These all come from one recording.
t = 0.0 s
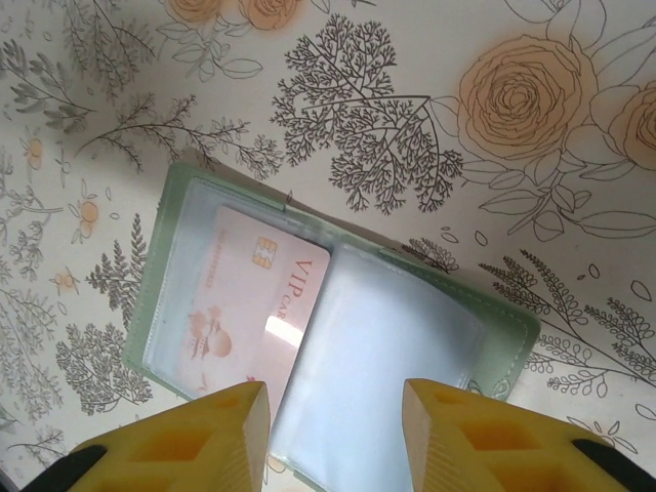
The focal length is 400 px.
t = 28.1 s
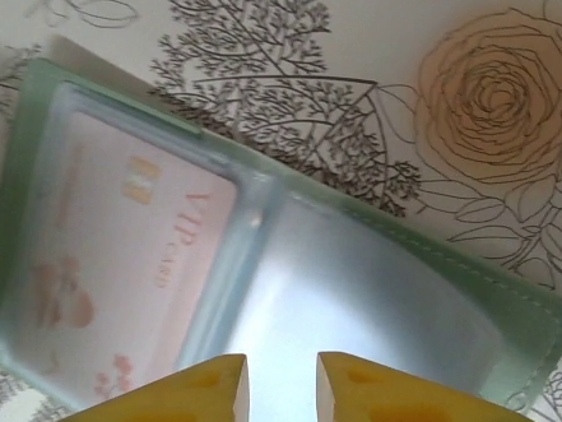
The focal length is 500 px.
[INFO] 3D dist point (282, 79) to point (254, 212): 3.6 centimetres
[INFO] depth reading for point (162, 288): 14.3 centimetres
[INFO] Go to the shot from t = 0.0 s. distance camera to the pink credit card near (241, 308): 17.0 centimetres
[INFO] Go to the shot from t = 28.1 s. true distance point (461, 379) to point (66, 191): 12.4 centimetres
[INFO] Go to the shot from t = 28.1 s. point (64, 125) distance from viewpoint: 15.3 centimetres
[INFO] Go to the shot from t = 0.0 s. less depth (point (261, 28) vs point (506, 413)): point (506, 413)
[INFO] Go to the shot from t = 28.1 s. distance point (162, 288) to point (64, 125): 6.0 centimetres
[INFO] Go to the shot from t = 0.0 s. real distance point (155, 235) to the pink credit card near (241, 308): 6.3 centimetres
